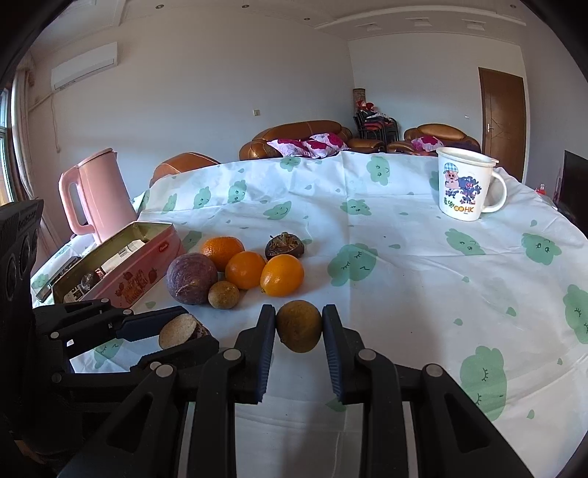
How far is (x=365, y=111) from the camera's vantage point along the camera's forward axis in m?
3.469

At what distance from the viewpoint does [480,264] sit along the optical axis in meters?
0.185

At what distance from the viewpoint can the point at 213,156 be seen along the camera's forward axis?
2.429m

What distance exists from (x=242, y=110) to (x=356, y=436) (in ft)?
10.352

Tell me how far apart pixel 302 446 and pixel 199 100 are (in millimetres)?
2942

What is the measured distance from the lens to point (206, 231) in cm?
33.4

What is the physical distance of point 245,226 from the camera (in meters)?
0.325

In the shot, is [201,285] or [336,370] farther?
[201,285]

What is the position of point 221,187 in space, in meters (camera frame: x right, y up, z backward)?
(-0.167, 0.145, -0.463)

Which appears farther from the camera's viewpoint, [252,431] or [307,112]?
[307,112]

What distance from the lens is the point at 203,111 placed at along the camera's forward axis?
2.117 meters

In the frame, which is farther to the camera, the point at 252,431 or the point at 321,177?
the point at 321,177

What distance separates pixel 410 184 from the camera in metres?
0.357

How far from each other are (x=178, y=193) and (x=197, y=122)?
2321 mm

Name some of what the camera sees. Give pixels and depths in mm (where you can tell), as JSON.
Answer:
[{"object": "pink kettle", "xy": [97, 195]}, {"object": "small brown-green round fruit", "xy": [298, 327], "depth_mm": 109}]

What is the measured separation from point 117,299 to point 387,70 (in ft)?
16.240

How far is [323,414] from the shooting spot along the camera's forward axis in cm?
10.5

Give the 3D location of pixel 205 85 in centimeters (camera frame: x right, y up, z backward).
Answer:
(-109.5, 200.3, -198.3)
